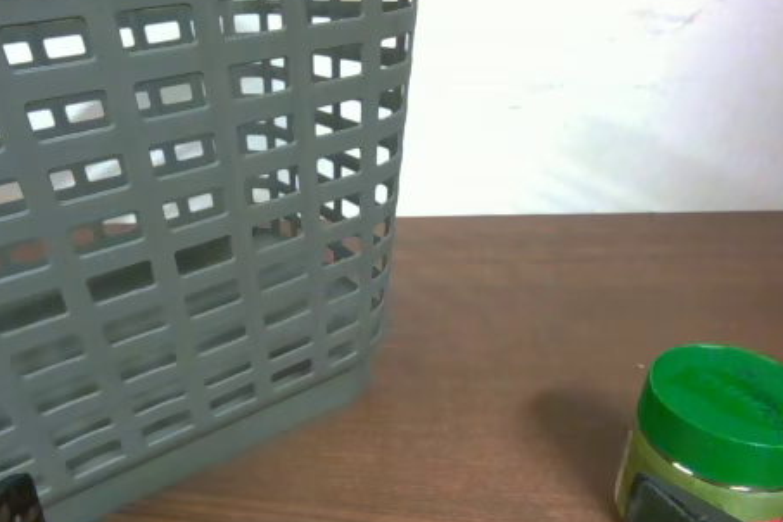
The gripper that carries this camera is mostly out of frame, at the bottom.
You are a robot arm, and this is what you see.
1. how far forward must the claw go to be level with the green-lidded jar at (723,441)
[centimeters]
The gripper's remaining advance to be level with the green-lidded jar at (723,441) is 10.2 centimeters.
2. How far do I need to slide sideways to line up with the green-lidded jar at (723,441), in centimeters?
To be in line with the green-lidded jar at (723,441), the fingertips should slide 14.9 centimeters right.
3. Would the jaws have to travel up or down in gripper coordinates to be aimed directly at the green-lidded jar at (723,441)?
To aim directly at the green-lidded jar at (723,441), the end effector must shift, in its own frame, down.
